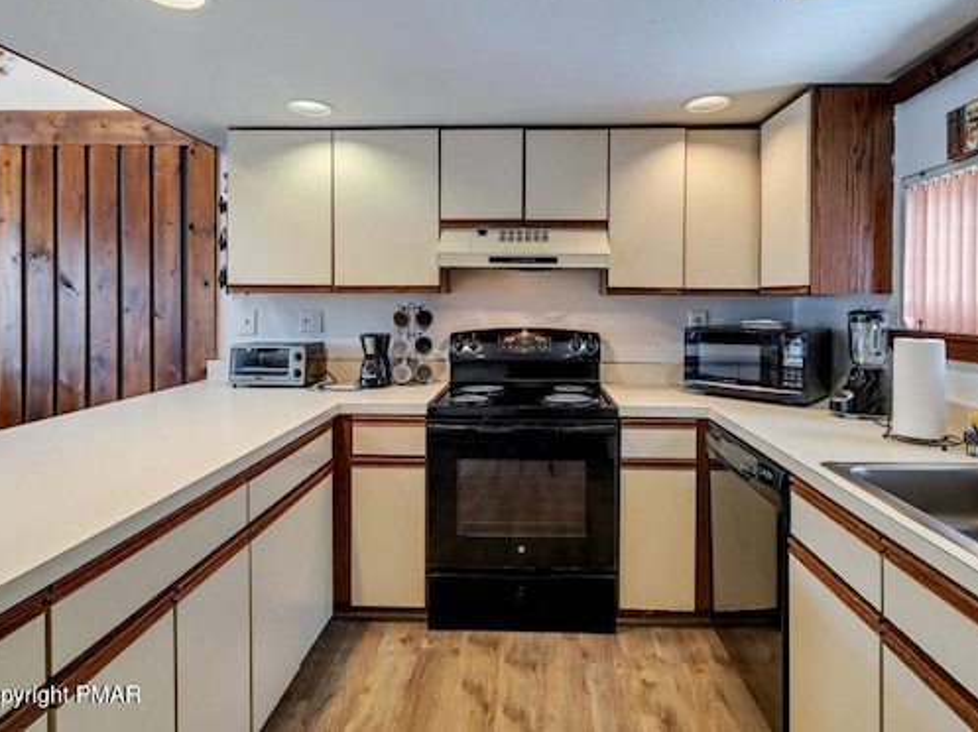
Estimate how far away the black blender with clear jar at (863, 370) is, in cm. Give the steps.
Opposite edges: (863, 308), (856, 416)
Physical size: about 38.2 cm
Size in pixels = sqrt((863 - 856)^2 + (416 - 308)^2) = 108 px
Focal length: about 550 px
Distance = focal length * physical size / size in pixels = 550 * 38.2 / 108 = 194.5 cm
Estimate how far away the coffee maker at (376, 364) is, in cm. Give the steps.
Opposite edges: (374, 332), (373, 388)
Physical size: about 26.5 cm
Size in pixels = sqrt((374 - 373)^2 + (388 - 332)^2) = 56 px
Distance = focal length * physical size / size in pixels = 550 * 26.5 / 56 = 260.3 cm
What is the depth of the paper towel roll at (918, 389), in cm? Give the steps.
Opposite edges: (921, 337), (917, 440)
Physical size: about 29.6 cm
Size in pixels = sqrt((921 - 917)^2 + (440 - 337)^2) = 103 px
Distance = focal length * physical size / size in pixels = 550 * 29.6 / 103 = 158.1 cm
